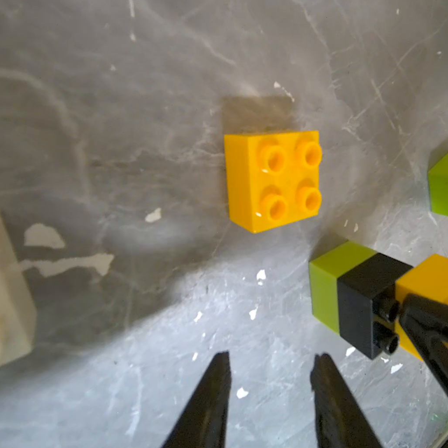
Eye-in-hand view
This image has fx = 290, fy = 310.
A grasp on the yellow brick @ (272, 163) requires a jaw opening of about 3.5 cm.
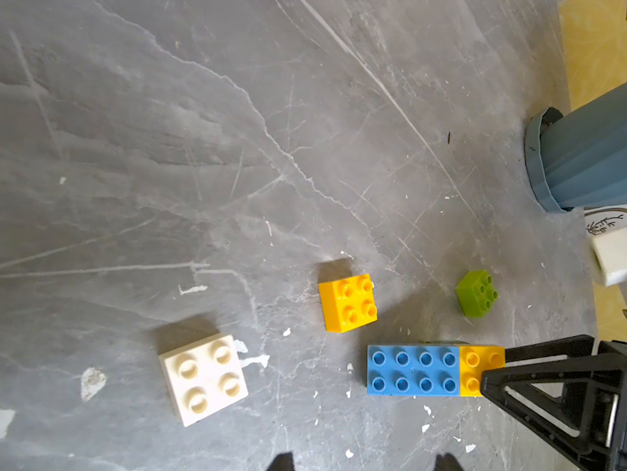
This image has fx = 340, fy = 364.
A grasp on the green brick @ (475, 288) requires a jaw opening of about 3.6 cm.
